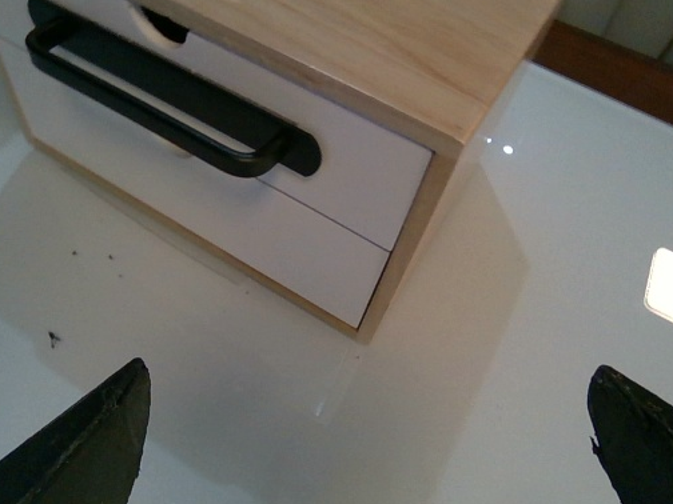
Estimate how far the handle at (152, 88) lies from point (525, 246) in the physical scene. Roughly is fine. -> 14 in
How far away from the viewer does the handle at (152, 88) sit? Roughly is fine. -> 12 in
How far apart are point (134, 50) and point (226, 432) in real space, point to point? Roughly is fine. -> 10 in
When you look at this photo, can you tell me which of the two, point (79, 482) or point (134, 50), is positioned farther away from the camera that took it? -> Point (134, 50)
